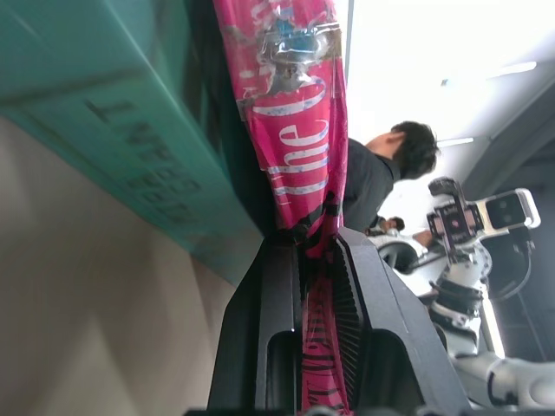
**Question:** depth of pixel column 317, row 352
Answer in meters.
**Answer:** Approximately 0.096 m

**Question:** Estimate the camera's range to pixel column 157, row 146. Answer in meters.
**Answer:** Approximately 0.071 m

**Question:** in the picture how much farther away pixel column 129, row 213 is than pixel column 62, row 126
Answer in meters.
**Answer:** Approximately 0.026 m

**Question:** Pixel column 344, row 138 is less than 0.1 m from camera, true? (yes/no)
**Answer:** Yes

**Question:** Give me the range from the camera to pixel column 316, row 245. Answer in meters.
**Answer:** Approximately 0.085 m

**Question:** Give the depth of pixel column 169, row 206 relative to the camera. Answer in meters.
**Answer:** Approximately 0.094 m

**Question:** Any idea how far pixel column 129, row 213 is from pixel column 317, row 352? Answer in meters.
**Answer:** Approximately 0.065 m

